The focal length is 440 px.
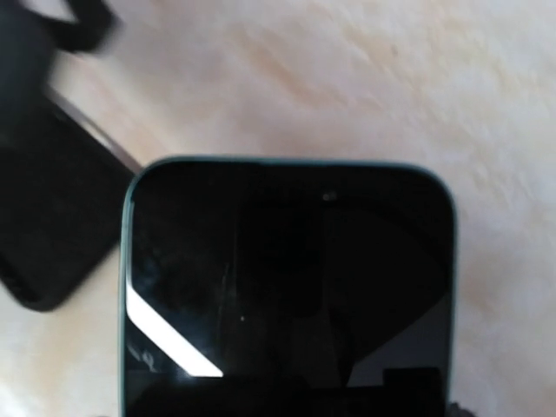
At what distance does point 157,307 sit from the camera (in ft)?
0.281

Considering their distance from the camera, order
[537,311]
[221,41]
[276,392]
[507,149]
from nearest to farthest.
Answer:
[276,392] < [537,311] < [507,149] < [221,41]

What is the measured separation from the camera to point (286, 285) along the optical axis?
8.7 centimetres

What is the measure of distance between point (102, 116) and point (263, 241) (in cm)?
16.2

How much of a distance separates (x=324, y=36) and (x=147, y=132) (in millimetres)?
111

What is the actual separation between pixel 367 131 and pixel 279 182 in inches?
5.29

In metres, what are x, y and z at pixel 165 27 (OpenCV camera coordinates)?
(-0.062, -0.104, 0.239)

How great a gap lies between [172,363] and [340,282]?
0.038 m

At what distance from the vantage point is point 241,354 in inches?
3.37

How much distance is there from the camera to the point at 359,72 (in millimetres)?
227

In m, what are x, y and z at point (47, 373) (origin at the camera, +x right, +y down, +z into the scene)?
(-0.093, 0.068, 0.165)

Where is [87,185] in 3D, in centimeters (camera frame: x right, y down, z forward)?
(-8.6, -1.1, 19.4)

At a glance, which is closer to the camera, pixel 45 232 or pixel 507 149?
pixel 45 232

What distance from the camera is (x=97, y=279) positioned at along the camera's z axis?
0.181 m

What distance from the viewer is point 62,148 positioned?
202 millimetres

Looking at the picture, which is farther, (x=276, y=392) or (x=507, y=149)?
(x=507, y=149)

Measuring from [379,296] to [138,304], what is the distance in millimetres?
48

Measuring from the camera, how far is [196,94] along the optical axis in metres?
0.220

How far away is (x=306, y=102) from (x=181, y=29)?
0.283ft

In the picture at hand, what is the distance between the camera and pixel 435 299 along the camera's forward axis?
88 millimetres

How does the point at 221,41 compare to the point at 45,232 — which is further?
the point at 221,41

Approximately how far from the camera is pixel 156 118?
214 mm

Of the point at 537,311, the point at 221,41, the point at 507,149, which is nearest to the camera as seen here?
the point at 537,311
